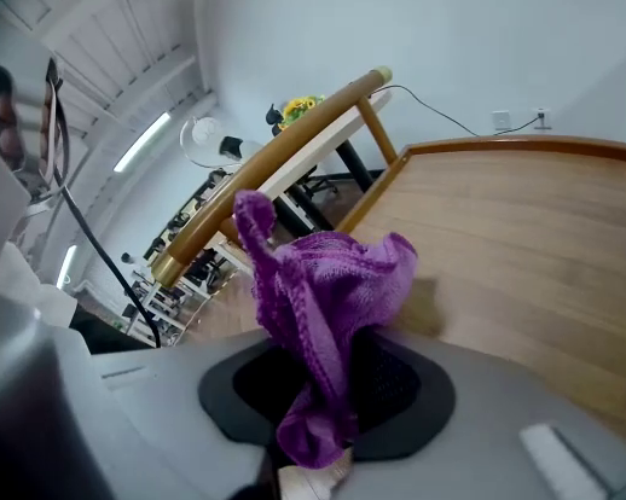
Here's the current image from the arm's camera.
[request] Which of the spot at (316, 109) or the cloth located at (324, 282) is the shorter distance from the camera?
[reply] The cloth located at (324, 282).
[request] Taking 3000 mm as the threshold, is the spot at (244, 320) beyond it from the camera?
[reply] No.
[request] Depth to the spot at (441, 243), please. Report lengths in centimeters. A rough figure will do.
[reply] ~13 cm.
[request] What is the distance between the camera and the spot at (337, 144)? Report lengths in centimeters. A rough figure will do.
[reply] ~32 cm.
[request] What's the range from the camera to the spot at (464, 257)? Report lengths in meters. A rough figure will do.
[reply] ~0.11 m.
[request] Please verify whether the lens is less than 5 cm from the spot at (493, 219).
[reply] No.
